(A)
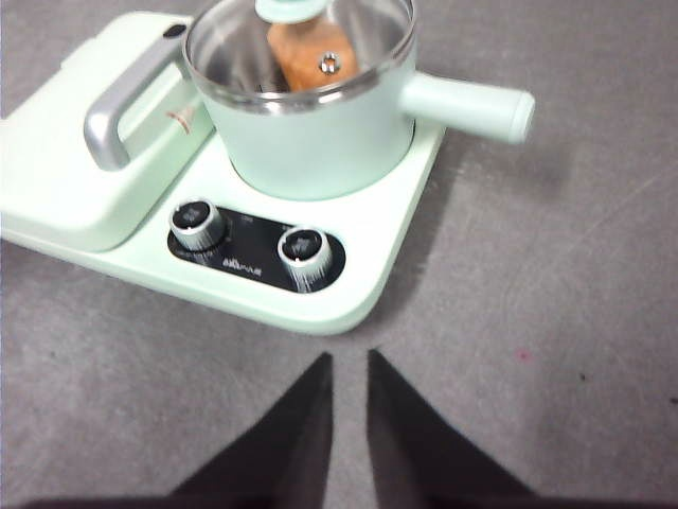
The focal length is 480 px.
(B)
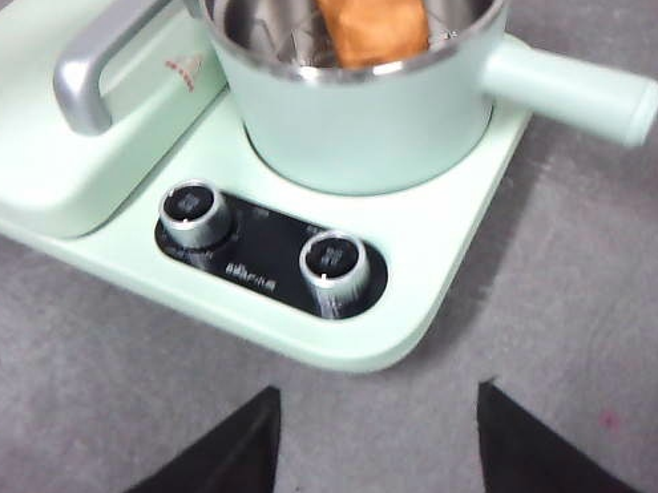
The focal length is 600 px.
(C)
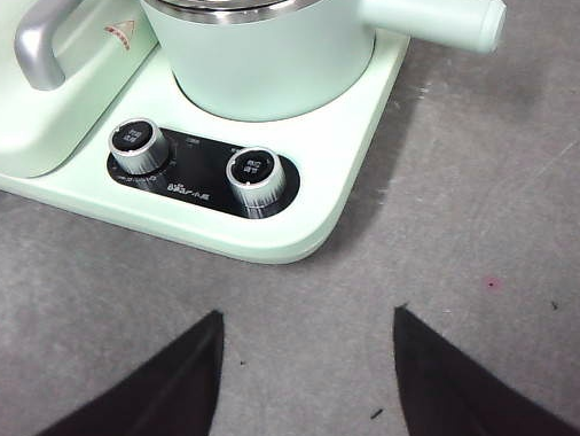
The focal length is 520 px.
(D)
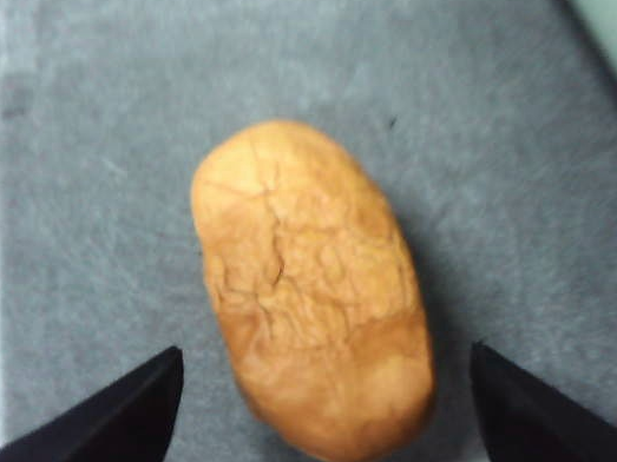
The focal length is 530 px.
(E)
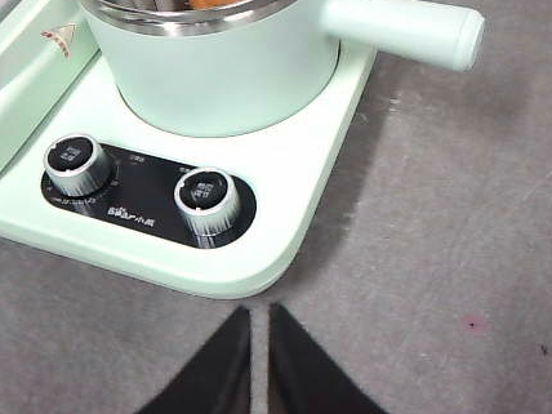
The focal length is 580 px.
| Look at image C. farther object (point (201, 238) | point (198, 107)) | point (198, 107) |
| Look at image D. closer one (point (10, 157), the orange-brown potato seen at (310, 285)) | orange-brown potato seen at (310, 285) |
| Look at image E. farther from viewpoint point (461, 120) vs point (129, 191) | point (461, 120) |
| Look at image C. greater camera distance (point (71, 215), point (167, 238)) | point (71, 215) |
